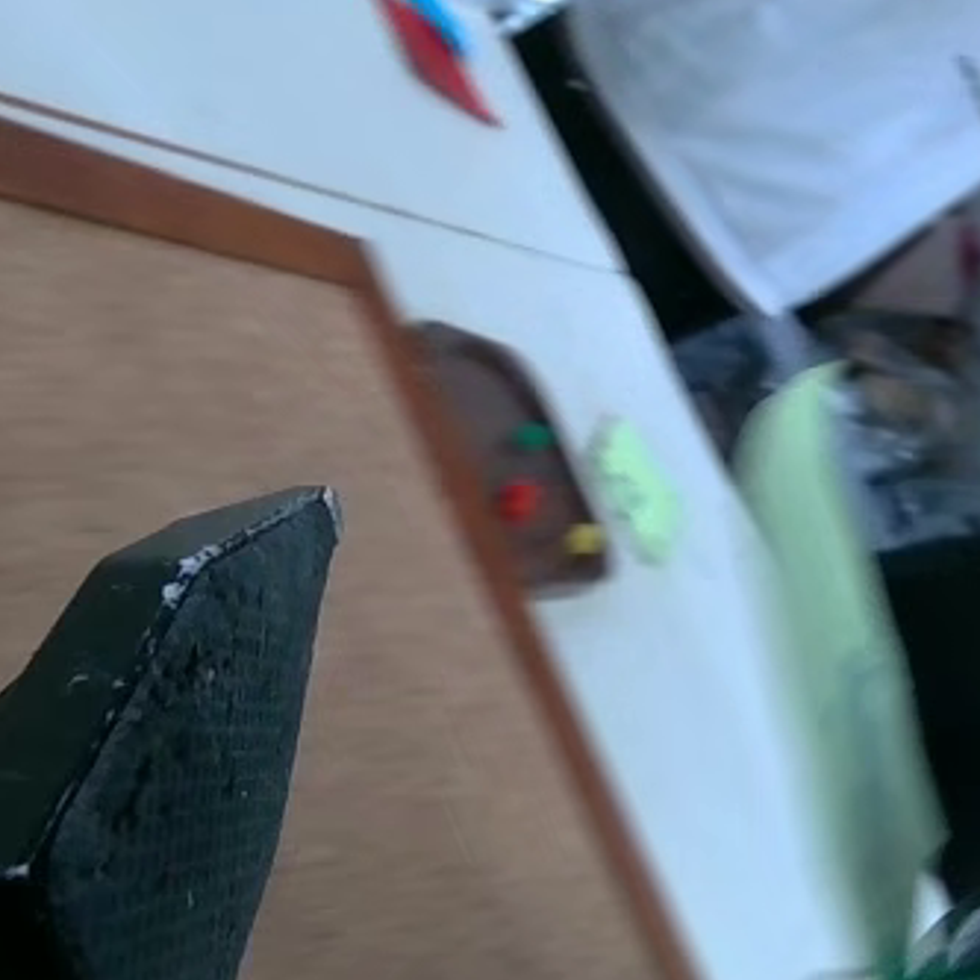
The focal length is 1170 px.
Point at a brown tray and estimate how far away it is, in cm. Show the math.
Pixel: (484, 381)
Edges: (467, 333), (576, 587)
Size in the image = √((576 - 467)² + (587 - 333)²) = 276 px
Actual size ≈ 8.8 cm
Distance = focal length · actual size / size in the image = 1170 · 8.8 / 276 = 37.3 cm
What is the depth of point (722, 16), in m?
0.951
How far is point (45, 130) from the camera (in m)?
0.231
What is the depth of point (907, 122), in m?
1.004
